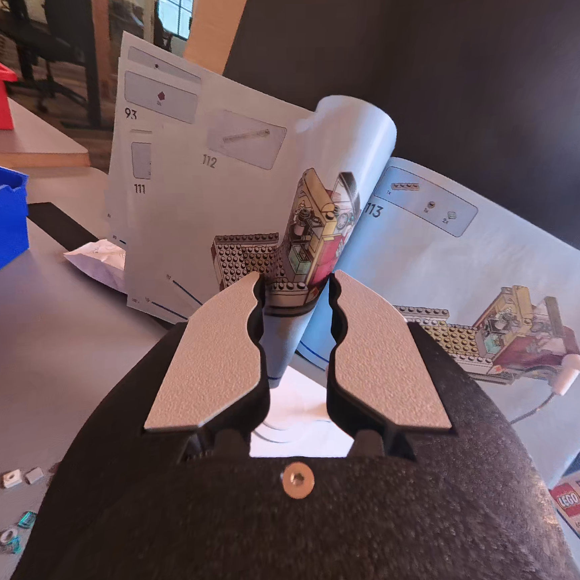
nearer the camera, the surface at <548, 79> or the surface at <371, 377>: surface at <371, 377>
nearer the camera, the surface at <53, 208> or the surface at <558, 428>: surface at <558, 428>
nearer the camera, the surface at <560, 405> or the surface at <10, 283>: surface at <560, 405>
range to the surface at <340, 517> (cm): 4.4
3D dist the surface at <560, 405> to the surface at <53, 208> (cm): 66.3
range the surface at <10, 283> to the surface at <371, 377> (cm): 43.9
